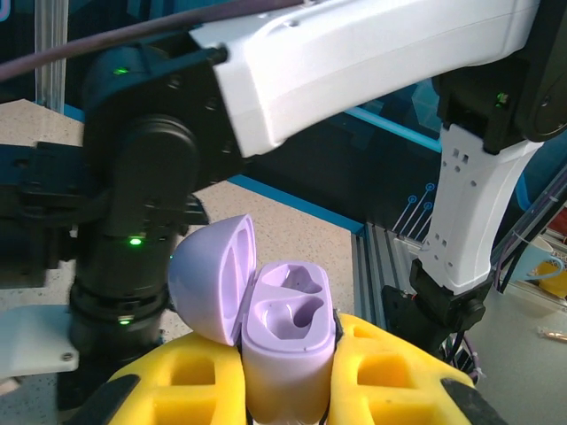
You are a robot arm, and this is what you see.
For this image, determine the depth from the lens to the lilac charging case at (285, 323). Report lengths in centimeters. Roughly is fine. In camera coordinates, the lilac charging case at (285, 323) has a depth of 7cm.
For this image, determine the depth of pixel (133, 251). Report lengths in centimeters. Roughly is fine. In camera coordinates, pixel (133, 251) has a depth of 17cm.
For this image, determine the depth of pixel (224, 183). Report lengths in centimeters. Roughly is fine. In camera coordinates, pixel (224, 183) has a depth of 68cm.
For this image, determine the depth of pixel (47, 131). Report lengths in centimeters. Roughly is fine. In camera coordinates, pixel (47, 131) has a depth of 61cm.
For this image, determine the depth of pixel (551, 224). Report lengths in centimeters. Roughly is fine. In camera coordinates, pixel (551, 224) has a depth of 108cm.
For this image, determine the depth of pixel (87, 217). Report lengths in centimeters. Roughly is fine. In camera coordinates, pixel (87, 217) has a depth of 15cm.
